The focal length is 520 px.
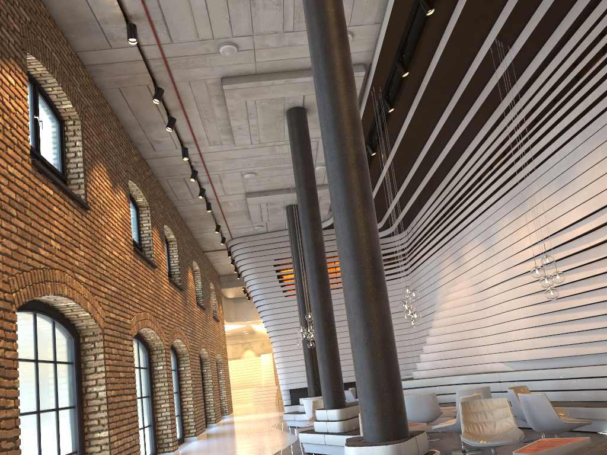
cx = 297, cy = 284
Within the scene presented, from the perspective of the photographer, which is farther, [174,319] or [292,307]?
[292,307]

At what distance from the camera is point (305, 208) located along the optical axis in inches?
355

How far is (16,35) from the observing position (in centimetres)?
554

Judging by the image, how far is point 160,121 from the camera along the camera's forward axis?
9.54m

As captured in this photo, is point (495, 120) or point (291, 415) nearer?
point (495, 120)

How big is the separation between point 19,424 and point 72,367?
2.30 metres

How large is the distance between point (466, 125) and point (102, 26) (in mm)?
6308

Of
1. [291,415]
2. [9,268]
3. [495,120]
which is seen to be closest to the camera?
[9,268]

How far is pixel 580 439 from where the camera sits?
16.6ft

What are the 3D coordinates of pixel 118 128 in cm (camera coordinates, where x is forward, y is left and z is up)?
(923, 316, 275)

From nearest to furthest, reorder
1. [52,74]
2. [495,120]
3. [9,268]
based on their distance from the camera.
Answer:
1. [9,268]
2. [52,74]
3. [495,120]

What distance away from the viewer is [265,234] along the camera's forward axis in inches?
692

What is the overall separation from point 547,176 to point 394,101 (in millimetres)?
3346

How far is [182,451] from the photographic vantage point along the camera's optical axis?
11385mm

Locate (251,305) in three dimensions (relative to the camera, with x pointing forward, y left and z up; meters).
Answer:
(30.14, 2.68, -1.23)

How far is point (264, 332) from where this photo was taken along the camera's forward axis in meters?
37.9

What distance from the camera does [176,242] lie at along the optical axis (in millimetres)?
13813

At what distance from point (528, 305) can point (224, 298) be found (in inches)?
866

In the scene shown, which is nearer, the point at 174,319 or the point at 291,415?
the point at 174,319

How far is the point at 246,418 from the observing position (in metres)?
19.1

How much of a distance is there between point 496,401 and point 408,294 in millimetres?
2535

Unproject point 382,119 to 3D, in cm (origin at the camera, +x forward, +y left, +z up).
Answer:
(1039, -168, 327)

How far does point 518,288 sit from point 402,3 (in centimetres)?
496
